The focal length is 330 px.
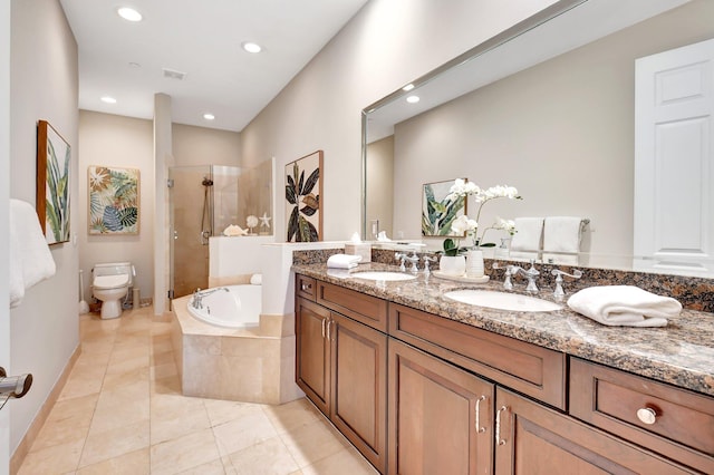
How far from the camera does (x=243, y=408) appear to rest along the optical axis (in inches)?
82.9

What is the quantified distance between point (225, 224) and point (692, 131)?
163 inches

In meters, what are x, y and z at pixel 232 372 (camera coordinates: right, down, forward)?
(-0.83, 0.90, 2.19)

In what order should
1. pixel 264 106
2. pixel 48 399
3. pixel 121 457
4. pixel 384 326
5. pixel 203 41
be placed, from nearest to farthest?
pixel 384 326
pixel 121 457
pixel 48 399
pixel 203 41
pixel 264 106

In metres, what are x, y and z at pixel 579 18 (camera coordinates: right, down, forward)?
(0.84, -0.83, 1.25)

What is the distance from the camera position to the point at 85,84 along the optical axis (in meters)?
3.67

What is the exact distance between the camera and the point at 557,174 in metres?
1.32

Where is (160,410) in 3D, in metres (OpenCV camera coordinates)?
(-1.23, 1.08, 2.06)

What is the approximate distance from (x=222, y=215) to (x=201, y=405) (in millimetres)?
2546

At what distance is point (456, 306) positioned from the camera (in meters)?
1.06

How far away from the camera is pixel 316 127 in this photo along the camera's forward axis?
3047 mm

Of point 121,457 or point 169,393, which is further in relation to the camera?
point 169,393

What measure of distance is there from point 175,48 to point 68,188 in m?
1.49

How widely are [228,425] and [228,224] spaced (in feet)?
8.87

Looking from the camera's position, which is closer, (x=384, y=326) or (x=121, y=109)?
(x=384, y=326)

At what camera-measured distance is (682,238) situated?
103 cm

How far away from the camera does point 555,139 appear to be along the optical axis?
4.37 ft

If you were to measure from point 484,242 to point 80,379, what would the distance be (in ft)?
9.81

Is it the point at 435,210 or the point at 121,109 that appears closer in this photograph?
the point at 435,210

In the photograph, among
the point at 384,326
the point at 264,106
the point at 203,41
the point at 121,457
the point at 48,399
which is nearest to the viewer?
the point at 384,326

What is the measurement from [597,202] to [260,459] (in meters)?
1.89

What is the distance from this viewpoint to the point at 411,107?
2.01m

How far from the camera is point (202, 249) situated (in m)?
4.06
